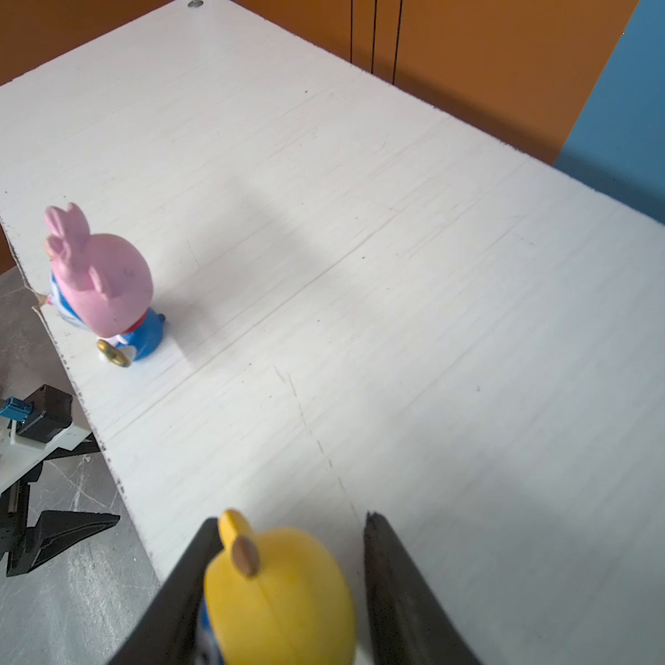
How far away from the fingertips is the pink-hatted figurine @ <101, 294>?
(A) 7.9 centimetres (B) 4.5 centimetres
A
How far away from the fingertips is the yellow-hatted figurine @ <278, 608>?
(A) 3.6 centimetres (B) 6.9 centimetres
A
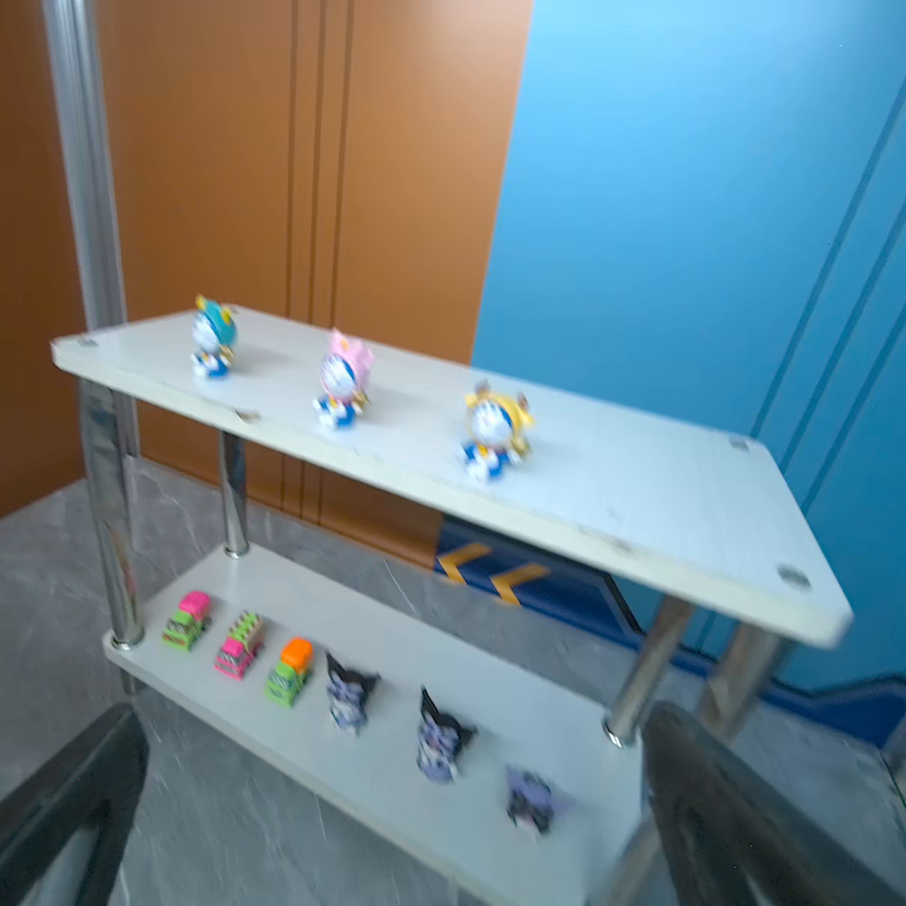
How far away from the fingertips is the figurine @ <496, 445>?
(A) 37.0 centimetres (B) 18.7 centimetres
B
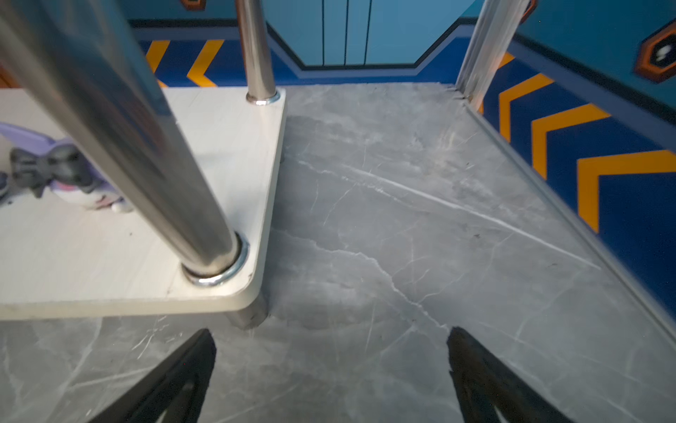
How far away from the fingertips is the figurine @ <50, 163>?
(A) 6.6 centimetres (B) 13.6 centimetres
B
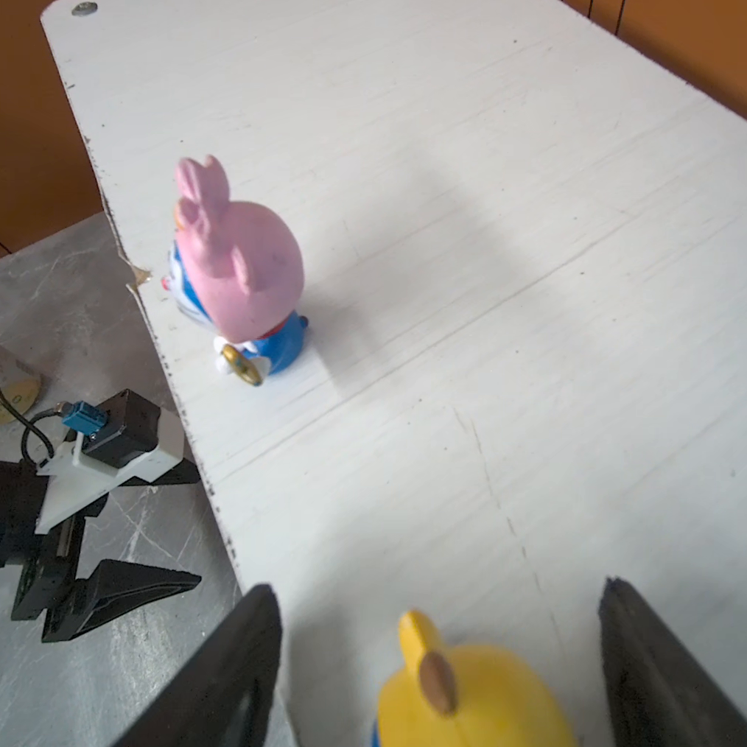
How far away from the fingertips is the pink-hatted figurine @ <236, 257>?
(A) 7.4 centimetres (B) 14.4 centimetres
A
